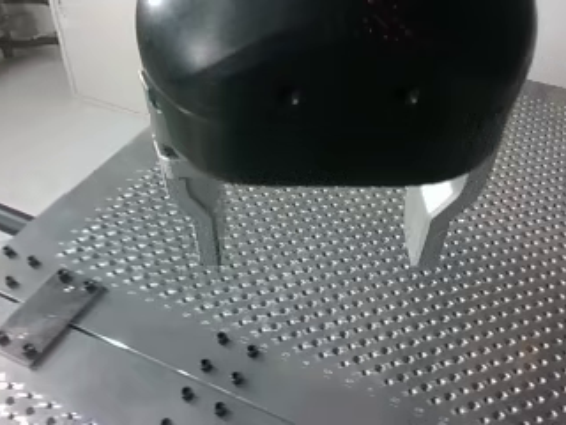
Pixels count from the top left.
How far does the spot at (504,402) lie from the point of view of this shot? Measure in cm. 44.8 cm
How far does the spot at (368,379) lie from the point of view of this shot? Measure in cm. 45.7 cm
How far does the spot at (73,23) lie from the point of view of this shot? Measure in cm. 199.0 cm
